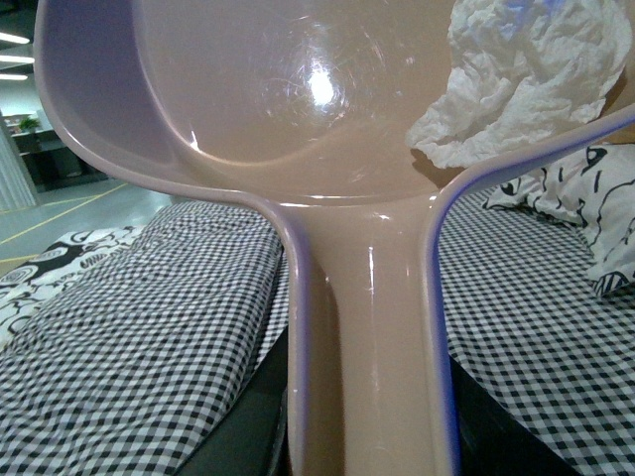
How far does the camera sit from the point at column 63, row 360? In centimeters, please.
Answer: About 64.0 centimeters
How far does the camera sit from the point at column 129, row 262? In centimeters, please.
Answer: About 103.1 centimeters
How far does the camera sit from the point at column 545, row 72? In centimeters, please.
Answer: About 11.3 centimeters
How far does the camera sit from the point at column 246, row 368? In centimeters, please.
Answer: About 65.5 centimeters
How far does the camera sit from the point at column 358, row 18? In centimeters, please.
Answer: About 16.2 centimeters
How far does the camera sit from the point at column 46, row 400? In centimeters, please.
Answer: About 55.5 centimeters
